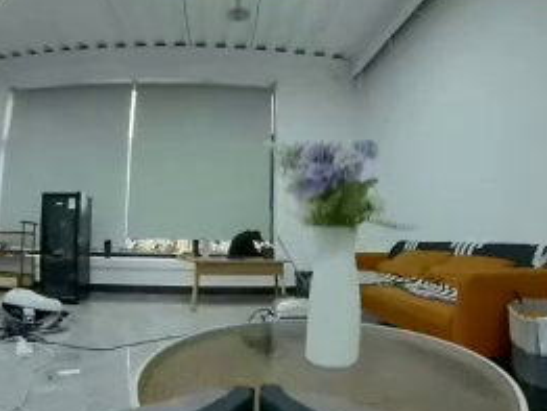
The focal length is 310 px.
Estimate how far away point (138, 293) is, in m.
3.400
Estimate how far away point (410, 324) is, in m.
1.569
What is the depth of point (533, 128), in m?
1.384
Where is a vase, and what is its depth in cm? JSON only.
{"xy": [335, 286], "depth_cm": 50.2}
